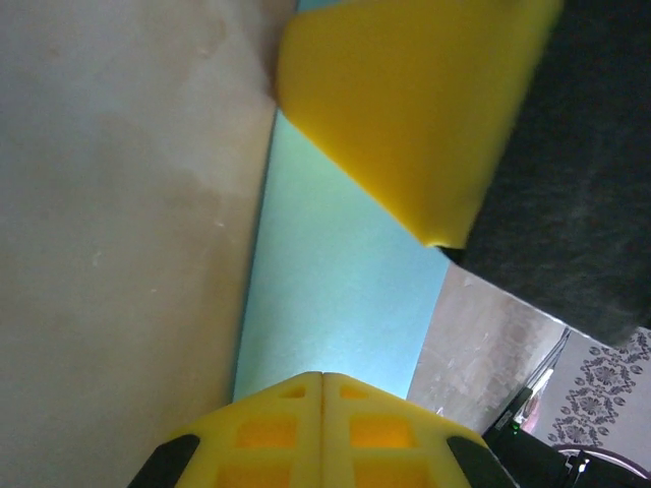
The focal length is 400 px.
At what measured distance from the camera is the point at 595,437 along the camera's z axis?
64.0cm

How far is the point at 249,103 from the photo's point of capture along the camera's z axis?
6.8cm

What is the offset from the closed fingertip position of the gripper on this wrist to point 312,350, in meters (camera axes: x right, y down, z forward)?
(-0.002, -0.008, 0.007)

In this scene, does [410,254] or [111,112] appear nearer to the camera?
[111,112]

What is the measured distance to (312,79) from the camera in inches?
2.43

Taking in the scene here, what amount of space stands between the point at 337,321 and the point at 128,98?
70 mm

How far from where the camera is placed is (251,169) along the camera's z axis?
2.87 inches

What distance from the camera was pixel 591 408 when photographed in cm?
64.0

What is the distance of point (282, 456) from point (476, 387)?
26.3 cm

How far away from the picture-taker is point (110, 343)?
0.065 meters

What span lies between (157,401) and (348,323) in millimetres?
50

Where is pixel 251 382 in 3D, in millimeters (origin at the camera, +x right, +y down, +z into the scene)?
(-16, 32, 94)

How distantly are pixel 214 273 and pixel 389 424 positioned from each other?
4.2 centimetres

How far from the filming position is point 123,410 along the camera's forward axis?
72 millimetres

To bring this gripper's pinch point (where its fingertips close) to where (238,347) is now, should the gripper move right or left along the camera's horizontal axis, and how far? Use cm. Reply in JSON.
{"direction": "left", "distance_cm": 1.8}

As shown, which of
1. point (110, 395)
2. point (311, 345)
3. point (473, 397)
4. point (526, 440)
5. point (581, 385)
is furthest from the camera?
point (581, 385)

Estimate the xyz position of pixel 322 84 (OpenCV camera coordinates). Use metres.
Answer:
(0.001, -0.025, 0.060)

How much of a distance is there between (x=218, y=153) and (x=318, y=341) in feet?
0.181

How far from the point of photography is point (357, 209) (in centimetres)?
9.1

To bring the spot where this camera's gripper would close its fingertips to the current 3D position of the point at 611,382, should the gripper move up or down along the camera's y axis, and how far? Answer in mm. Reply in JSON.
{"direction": "down", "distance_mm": 178}

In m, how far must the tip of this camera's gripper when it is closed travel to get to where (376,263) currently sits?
0.035

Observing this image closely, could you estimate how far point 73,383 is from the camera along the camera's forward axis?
63 mm

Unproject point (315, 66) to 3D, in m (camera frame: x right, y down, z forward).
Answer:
(0.000, -0.027, 0.060)

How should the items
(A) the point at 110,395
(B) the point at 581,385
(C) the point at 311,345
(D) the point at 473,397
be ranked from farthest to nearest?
1. (B) the point at 581,385
2. (D) the point at 473,397
3. (C) the point at 311,345
4. (A) the point at 110,395

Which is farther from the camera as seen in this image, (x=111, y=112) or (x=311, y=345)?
(x=311, y=345)

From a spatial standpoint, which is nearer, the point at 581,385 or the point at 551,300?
the point at 551,300
